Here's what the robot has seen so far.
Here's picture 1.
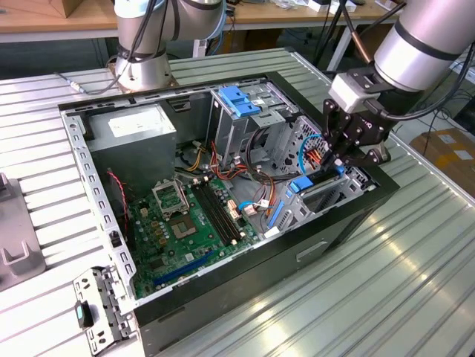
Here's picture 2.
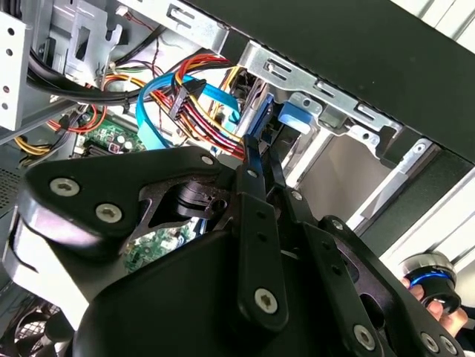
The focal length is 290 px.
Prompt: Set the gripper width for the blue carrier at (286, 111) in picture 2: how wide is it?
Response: Best guess: 1.1 cm.

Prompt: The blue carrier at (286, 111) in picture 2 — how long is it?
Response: 1.7 cm end to end.

